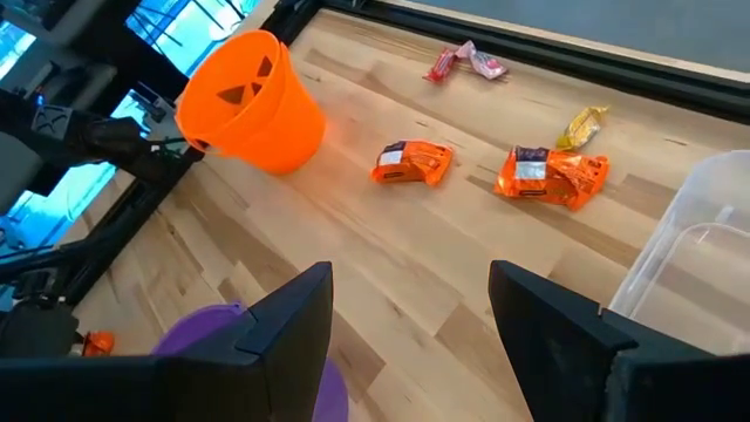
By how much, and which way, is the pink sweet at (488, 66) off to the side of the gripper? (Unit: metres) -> 0.099 right
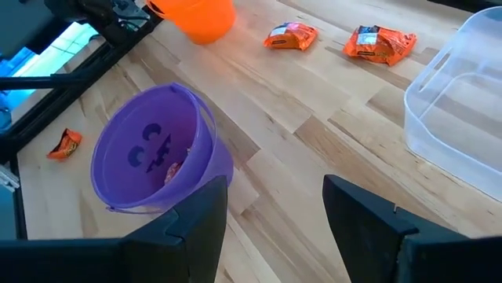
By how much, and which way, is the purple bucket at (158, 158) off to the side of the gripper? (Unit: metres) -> 0.156 left
